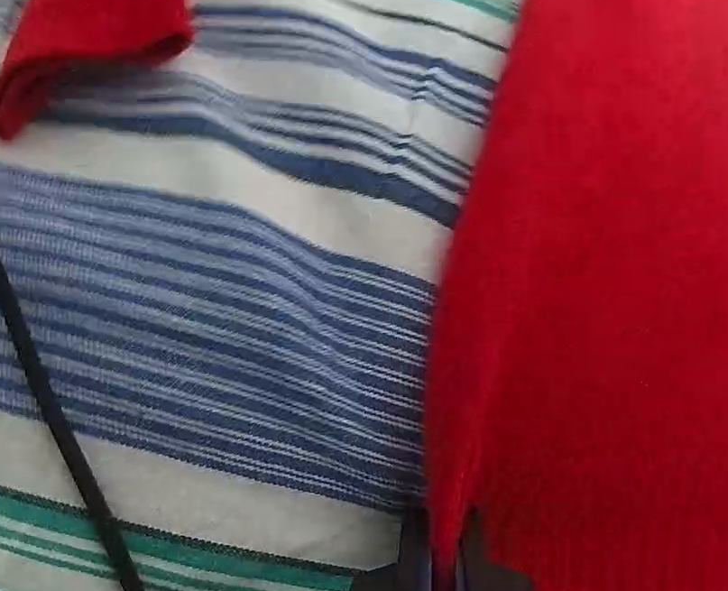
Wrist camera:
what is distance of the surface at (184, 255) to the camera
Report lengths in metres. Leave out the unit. 0.10
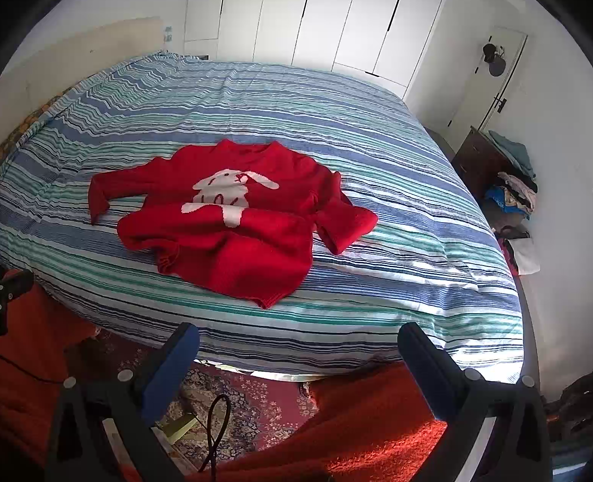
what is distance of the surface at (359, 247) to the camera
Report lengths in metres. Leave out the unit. 0.41
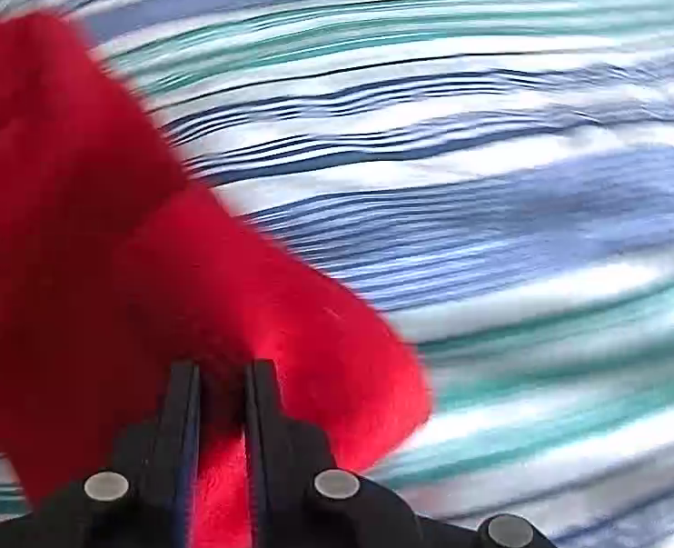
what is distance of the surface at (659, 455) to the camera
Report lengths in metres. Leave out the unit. 0.15
